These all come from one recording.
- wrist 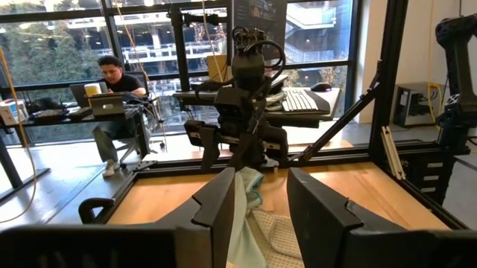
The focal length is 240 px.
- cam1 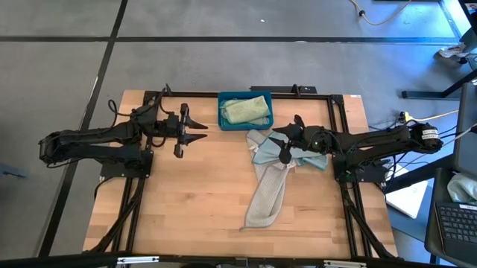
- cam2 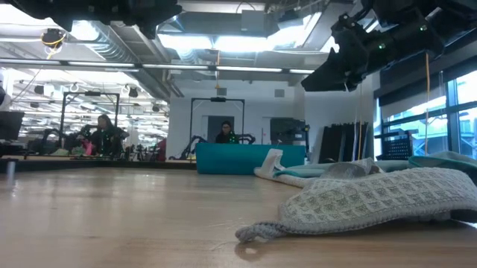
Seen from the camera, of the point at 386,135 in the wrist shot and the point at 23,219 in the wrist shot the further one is the point at 23,219 in the wrist shot.
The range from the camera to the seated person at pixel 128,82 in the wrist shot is 2.57 m.
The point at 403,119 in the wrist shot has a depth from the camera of 3.02 m.
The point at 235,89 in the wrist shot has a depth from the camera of 0.39 m.
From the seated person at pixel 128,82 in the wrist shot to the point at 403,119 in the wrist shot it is 3.32 m.
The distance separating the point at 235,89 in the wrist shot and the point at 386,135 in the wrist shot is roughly 0.50 m.
